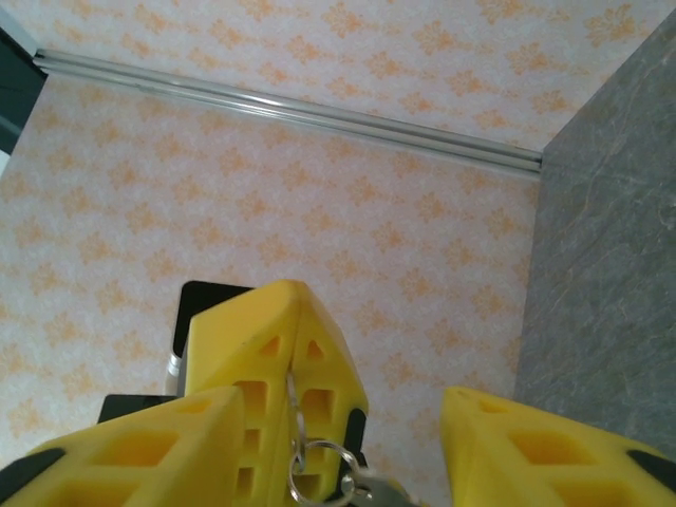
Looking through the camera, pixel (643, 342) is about 13.4 in away.
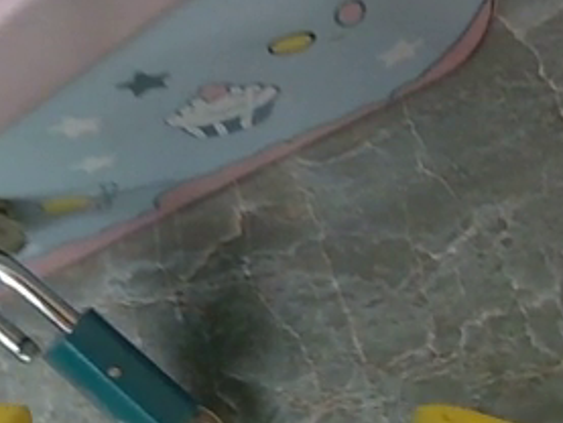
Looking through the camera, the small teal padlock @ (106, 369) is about 5.0 in away.
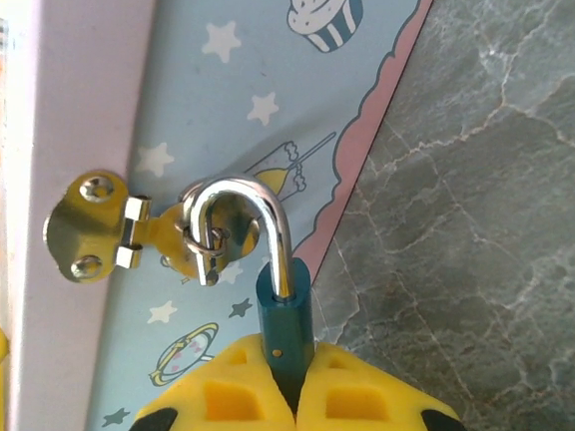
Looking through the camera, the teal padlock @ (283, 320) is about 3.0 in away.
